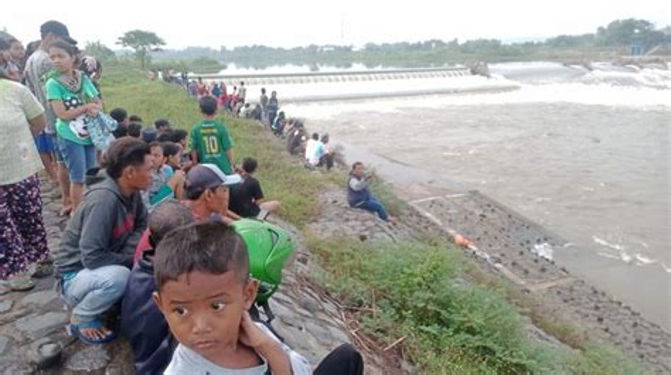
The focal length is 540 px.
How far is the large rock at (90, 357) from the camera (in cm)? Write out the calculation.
Edges: (65, 364), (110, 355)
Real size ≈ 24.5 cm
Apparent size = √((110 − 65)² + (364 − 355)²) = 46 px
Distance = focal length × real size ÷ apparent size = 540 × 24.5 ÷ 46 = 287.6 cm
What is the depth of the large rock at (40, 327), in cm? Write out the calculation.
Edges: (14, 327), (67, 317)
Real size ≈ 31.5 cm
Apparent size = √((67 − 14)² + (327 − 317)²) = 54 px
Distance = focal length × real size ÷ apparent size = 540 × 31.5 ÷ 54 = 315.0 cm
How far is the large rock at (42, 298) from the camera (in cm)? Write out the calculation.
Edges: (21, 302), (58, 294)
Real size ≈ 23.9 cm
Apparent size = √((58 − 21)² + (302 − 294)²) = 38 px
Distance = focal length × real size ÷ apparent size = 540 × 23.9 ÷ 38 = 339.6 cm
